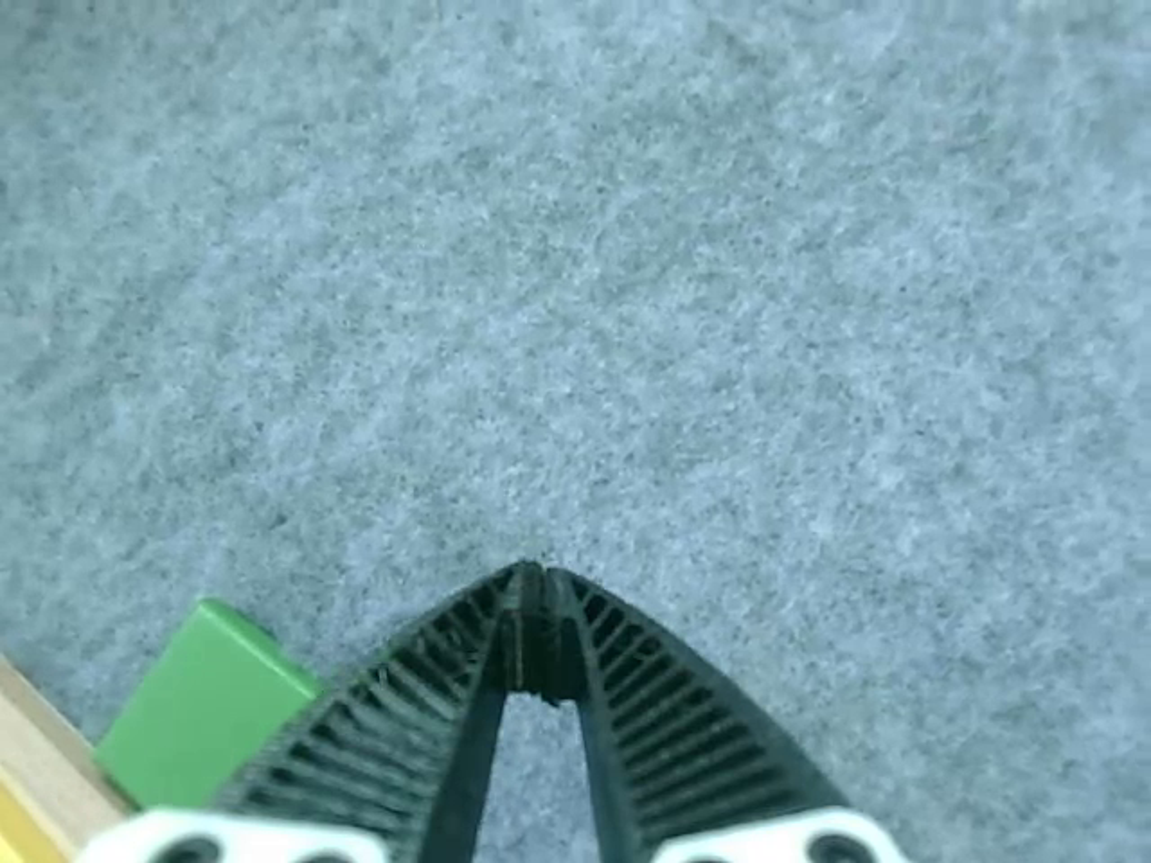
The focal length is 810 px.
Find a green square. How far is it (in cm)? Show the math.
Location: (202, 702)
Opposite edges: (121, 790), (268, 637)
Apparent size = sqrt((268 - 121)^2 + (790 - 637)^2) = 212 px
Physical size ≈ 3.7 cm
Distance = focal length * physical size / apparent size = 810 * 3.7 / 212 = 14.1 cm
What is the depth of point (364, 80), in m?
0.190
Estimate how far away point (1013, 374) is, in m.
0.145
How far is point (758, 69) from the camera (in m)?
0.169
